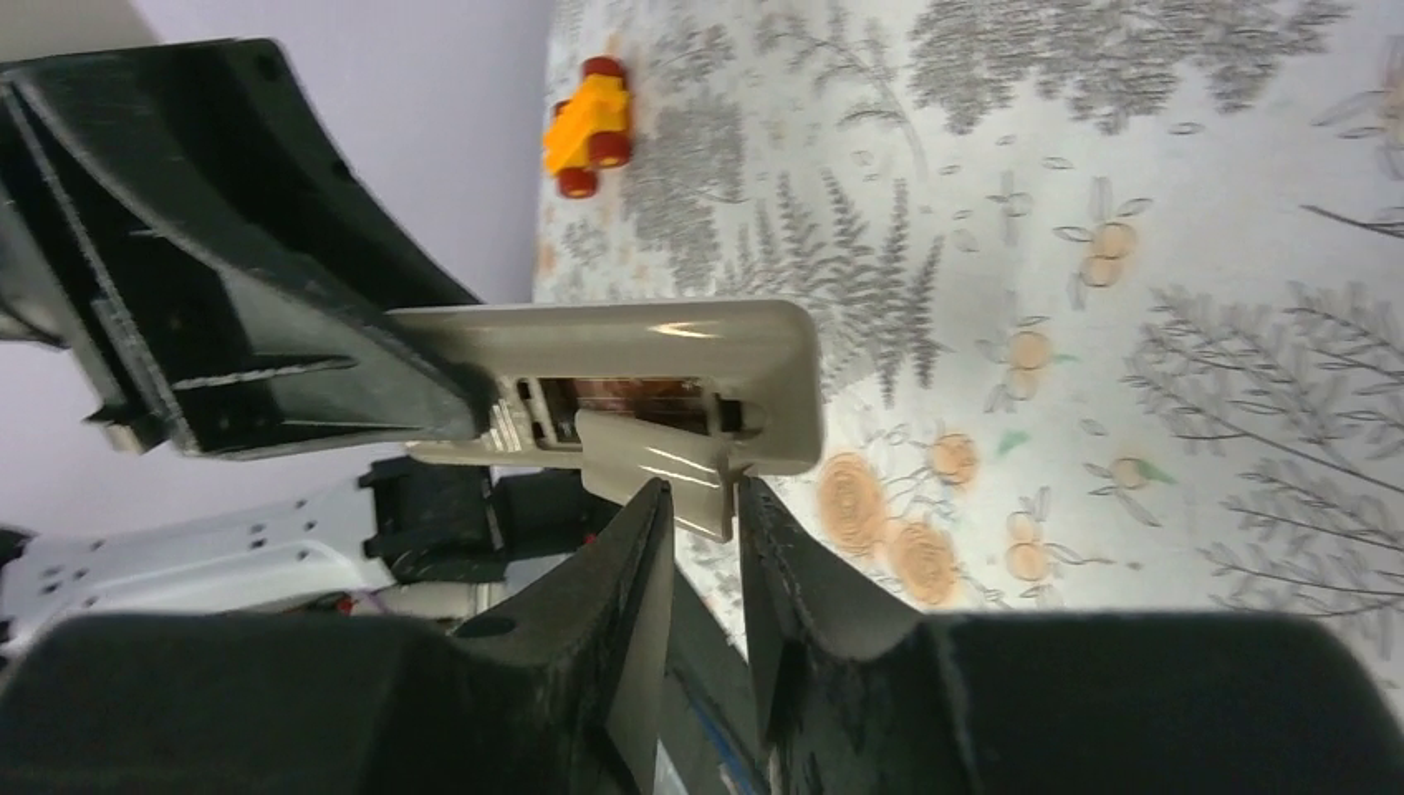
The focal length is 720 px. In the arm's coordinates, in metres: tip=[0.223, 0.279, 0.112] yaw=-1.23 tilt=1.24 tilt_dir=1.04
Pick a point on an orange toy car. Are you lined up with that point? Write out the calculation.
Orange toy car: pixel (586, 141)
Where the gripper would land if lowered vertically: (1048, 456)
Error right in the picture ≈ -0.307 m
Error up in the picture ≈ 0.164 m
Picture right, in the arm's axes = (cos(yaw), sin(yaw)) = (cos(-1.23), sin(-1.23)) = (0.334, -0.942)
Picture up, in the arm's axes = (-sin(yaw), cos(yaw)) = (0.942, 0.334)
Move = error right * picture right + error up * picture up = -0.307 * (0.334, -0.942) + 0.164 * (0.942, 0.334) = (0.052, 0.344) m
New position = tip + move = (0.223, 0.279) + (0.052, 0.344) = (0.275, 0.623) m
Distance to move = sqrt(0.052^2 + 0.344^2) = 0.348 m
Lined up (within 0.02 m)? 0.348 >= 0.02, so no
